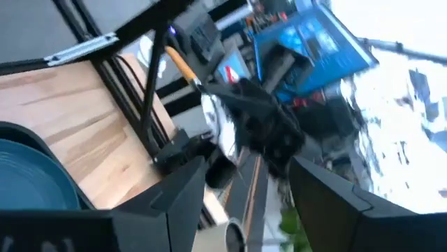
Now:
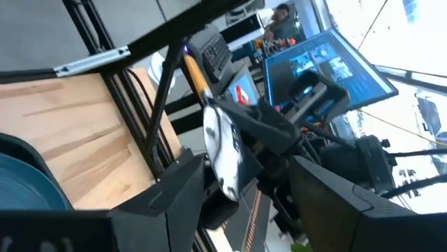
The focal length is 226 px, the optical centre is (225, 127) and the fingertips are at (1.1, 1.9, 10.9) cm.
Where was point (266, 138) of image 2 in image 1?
[249, 109]
